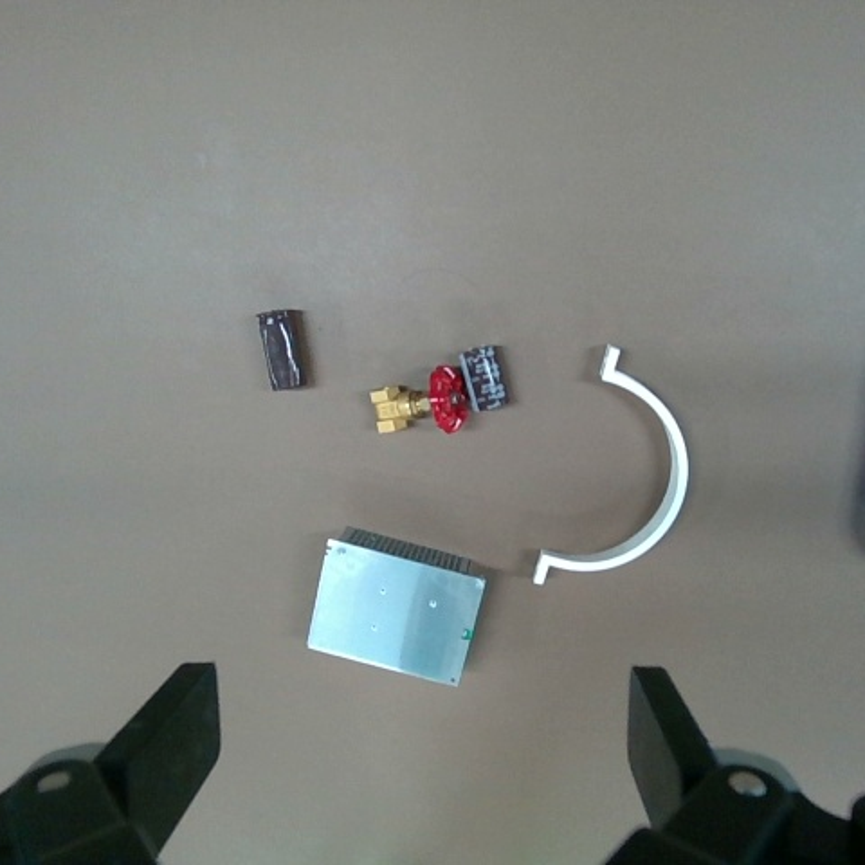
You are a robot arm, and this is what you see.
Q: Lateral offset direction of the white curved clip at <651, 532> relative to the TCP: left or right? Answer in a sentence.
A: From the hand's current position, the white curved clip at <651, 532> is to the right.
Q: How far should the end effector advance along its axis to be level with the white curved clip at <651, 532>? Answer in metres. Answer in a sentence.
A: The approach-axis offset between the TCP and the white curved clip at <651, 532> is 0.38 metres.
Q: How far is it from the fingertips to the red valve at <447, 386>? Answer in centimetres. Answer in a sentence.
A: The gap between the jaw tips and the red valve at <447, 386> is about 38 centimetres.
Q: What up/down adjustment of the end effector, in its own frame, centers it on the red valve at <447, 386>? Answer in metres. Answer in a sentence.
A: The gripper's vertical error to the red valve at <447, 386>, expressed in its own frame, is 0.07 metres up.
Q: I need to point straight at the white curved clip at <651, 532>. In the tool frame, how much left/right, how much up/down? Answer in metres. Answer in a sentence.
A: To line the gripper up with the white curved clip at <651, 532> in its own frame, it should move 0.15 metres to the right and 0.04 metres down.
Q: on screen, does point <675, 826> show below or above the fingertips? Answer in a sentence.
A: Point <675, 826> appears below the fingertips in the picture.
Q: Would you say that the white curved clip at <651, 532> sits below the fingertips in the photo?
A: No.
